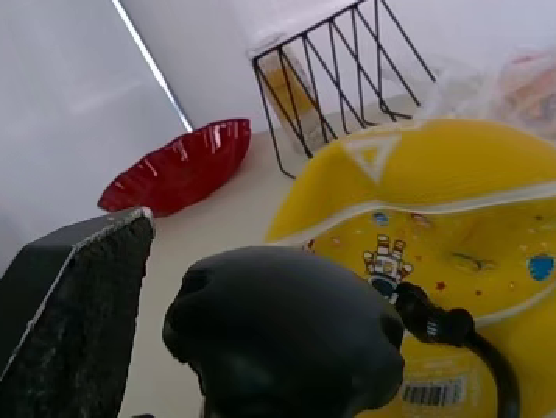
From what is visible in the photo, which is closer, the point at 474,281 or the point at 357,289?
the point at 357,289

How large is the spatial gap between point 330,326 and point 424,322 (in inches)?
7.21

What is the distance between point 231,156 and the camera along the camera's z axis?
2.589 feet

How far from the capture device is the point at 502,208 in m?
0.238

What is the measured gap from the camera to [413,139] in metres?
0.259

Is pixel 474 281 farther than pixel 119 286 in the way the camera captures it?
Yes

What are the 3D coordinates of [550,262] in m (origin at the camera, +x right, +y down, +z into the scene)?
(0.108, 0.021, 0.237)

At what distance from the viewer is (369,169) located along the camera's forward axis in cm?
27.2

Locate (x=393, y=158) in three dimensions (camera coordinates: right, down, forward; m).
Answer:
(0.050, -0.022, 0.262)

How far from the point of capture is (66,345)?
73mm

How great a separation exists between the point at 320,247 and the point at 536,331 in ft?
0.343

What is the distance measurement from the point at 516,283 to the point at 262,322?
0.195 m

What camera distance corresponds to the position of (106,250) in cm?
8.6

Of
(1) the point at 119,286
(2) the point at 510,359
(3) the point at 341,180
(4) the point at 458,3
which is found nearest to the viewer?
(1) the point at 119,286

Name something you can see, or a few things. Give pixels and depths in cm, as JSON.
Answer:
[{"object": "black fitting", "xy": [422, 318], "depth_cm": 25.4}, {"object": "ball", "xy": [474, 211], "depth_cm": 24.4}]

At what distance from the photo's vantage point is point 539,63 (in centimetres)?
57.8

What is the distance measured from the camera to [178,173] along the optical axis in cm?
92.4
